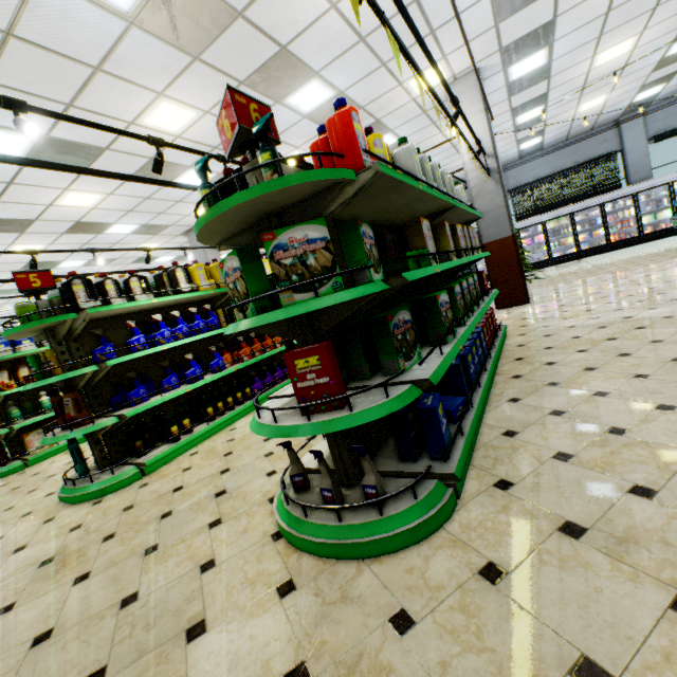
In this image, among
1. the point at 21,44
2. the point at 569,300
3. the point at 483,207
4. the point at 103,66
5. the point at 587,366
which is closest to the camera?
the point at 587,366

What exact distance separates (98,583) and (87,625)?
1.21 ft

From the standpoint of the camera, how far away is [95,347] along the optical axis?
13.5 feet

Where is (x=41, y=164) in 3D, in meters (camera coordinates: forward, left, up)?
(2.59, 2.27, 1.33)

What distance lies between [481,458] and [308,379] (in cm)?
137

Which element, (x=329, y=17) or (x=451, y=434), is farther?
(x=329, y=17)

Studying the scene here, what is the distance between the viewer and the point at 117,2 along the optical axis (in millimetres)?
3654

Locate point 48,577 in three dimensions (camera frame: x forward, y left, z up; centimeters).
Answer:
(239, 205, -168)

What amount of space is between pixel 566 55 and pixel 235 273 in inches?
387

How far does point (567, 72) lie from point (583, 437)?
1020cm

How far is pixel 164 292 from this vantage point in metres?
4.62

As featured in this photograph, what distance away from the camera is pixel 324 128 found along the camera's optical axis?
2184 mm

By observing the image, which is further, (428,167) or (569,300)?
(569,300)

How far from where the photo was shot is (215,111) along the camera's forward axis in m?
5.93

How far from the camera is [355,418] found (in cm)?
169

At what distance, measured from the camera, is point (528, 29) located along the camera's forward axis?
6.15 metres

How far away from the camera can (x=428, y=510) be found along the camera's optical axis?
5.90 ft

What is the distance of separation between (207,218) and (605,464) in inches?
101

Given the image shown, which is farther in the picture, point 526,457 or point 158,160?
point 158,160

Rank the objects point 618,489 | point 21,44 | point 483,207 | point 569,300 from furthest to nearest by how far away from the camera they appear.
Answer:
1. point 483,207
2. point 569,300
3. point 21,44
4. point 618,489

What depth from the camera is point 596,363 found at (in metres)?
3.32

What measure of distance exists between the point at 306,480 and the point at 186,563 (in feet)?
2.86

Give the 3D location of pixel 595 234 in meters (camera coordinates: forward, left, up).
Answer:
(14.02, -10.63, 4.32)
